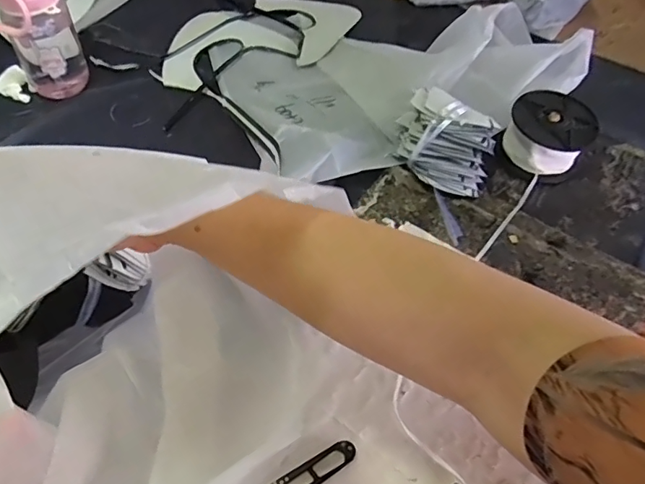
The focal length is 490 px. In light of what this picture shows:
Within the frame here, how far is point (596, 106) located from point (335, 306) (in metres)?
0.624

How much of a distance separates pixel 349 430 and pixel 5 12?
604 mm

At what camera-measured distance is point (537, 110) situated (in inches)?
23.82

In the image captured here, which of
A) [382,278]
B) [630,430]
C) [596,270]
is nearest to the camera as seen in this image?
[630,430]

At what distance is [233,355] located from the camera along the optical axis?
0.303m

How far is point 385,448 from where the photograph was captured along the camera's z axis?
16.41 inches

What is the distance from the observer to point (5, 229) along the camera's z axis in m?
0.171

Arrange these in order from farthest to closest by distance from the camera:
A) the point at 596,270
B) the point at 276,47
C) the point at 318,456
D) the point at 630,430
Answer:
1. the point at 276,47
2. the point at 596,270
3. the point at 318,456
4. the point at 630,430

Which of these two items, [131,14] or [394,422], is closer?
[394,422]

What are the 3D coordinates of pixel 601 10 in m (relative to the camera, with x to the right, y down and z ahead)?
(0.447, -0.376, 0.867)

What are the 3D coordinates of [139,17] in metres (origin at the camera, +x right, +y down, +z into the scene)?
(-0.292, -0.353, 0.752)

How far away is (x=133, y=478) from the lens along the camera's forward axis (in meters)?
0.222

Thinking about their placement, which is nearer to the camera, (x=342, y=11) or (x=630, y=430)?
(x=630, y=430)

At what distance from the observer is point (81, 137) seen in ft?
1.984

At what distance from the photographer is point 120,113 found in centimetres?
64.3

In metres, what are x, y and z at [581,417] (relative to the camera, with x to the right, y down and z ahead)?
(0.107, 0.074, 0.218)

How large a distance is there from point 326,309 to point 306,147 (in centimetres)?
34.0

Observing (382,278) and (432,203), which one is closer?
(382,278)

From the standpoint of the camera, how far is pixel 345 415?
0.432 metres

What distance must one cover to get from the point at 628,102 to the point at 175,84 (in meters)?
0.633

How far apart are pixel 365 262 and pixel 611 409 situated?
4.65 inches

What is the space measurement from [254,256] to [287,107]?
17.00 inches

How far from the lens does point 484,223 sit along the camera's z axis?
56.8cm
